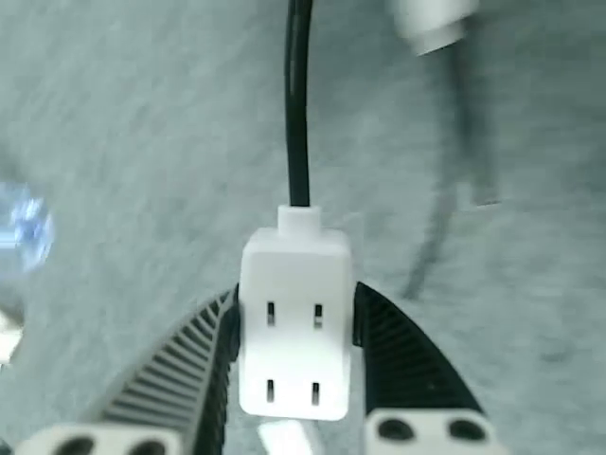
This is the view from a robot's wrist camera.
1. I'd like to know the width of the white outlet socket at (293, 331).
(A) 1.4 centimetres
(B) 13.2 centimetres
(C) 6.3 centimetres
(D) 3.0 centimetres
(D) 3.0 centimetres
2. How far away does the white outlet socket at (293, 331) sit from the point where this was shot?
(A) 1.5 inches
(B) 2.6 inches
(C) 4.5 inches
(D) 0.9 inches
(C) 4.5 inches
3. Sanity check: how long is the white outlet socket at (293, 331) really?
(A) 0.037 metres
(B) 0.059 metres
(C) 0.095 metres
(B) 0.059 metres
